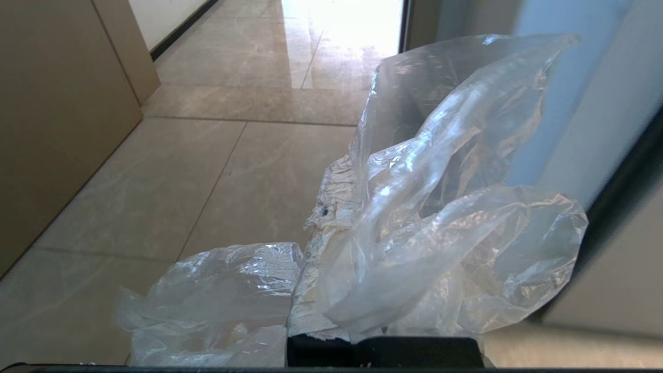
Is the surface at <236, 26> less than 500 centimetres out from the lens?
Yes

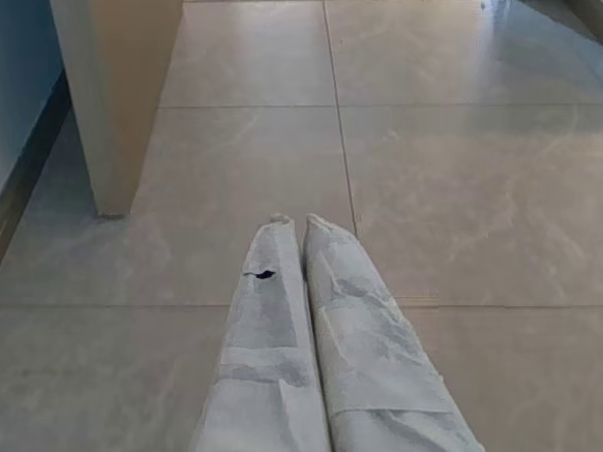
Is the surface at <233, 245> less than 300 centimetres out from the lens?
Yes

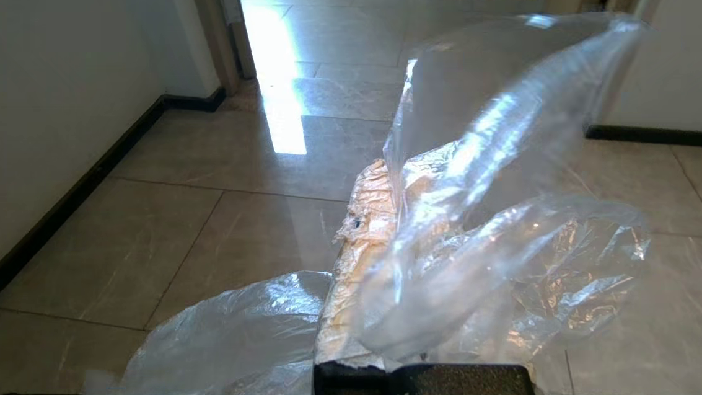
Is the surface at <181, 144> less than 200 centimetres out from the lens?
Yes

